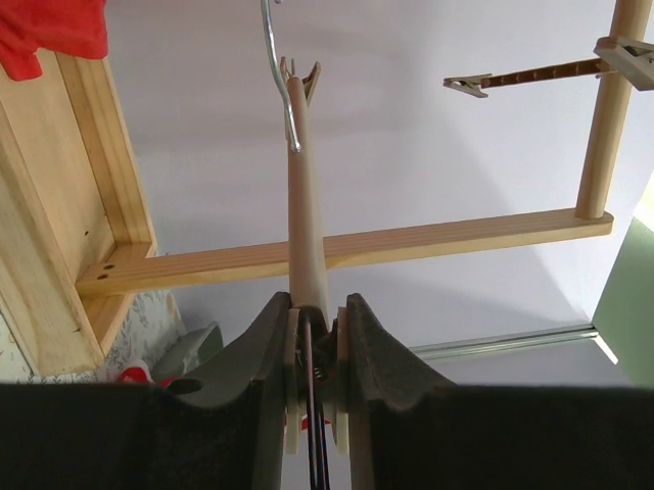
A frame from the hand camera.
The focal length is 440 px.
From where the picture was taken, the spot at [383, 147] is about 70.6 cm away.
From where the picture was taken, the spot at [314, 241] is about 15.8 cm away.
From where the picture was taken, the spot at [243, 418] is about 6.5 cm away.
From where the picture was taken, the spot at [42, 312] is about 33.6 cm away.
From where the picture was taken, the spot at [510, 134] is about 71.8 cm away.
